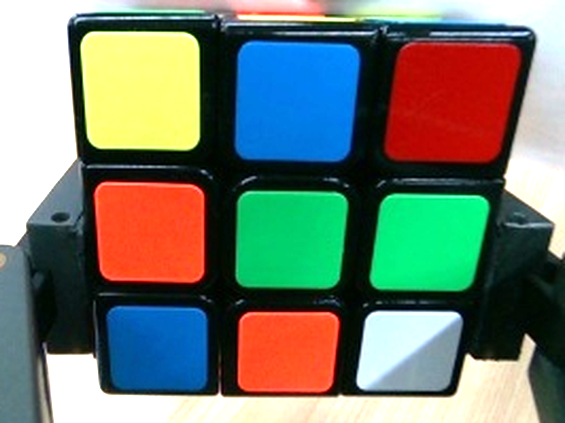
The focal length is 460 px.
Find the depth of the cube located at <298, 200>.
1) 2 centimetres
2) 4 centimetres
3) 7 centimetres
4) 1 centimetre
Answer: 3
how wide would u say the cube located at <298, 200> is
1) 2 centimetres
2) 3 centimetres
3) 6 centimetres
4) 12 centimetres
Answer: 3
